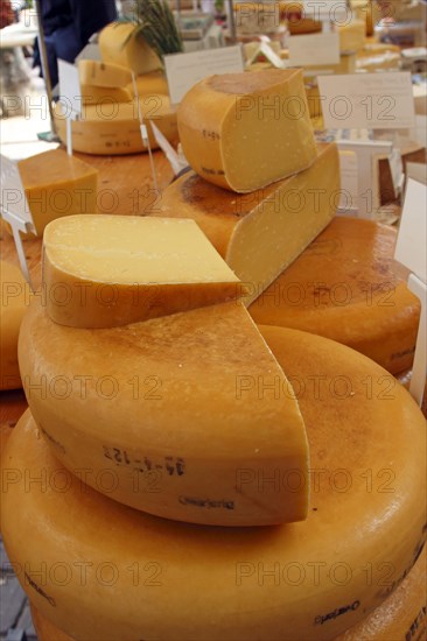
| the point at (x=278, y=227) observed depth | 1.565 m |
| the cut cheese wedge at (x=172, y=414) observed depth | 1.086 m |
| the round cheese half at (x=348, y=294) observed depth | 1.504 m |
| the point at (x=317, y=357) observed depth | 1.323 m |
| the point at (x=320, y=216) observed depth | 1.688 m |
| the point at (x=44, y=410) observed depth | 1.142 m |
